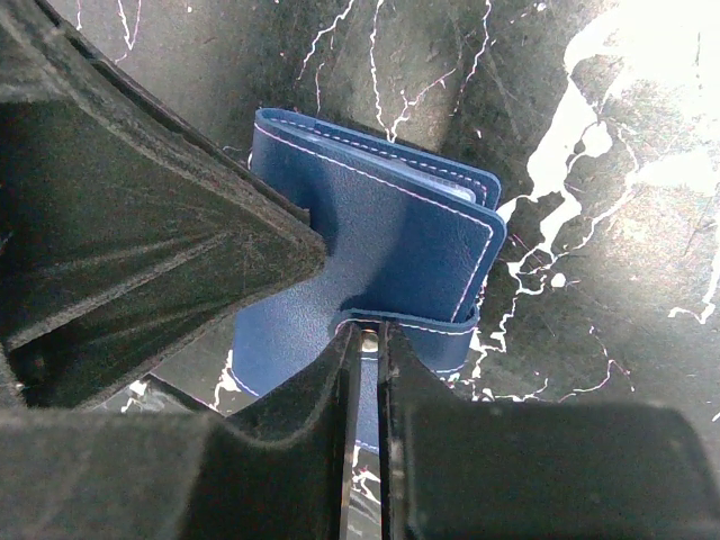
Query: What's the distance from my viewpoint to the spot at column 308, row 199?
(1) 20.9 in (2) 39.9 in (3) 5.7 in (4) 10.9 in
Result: 3
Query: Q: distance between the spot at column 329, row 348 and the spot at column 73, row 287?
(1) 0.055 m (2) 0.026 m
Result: 1
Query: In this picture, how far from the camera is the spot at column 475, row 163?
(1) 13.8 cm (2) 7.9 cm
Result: 1
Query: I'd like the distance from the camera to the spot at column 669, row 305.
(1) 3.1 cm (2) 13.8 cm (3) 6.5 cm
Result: 2
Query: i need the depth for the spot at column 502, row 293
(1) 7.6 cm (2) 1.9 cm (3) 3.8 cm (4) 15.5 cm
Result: 4
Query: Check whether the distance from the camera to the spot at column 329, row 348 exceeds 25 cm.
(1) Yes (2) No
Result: 2
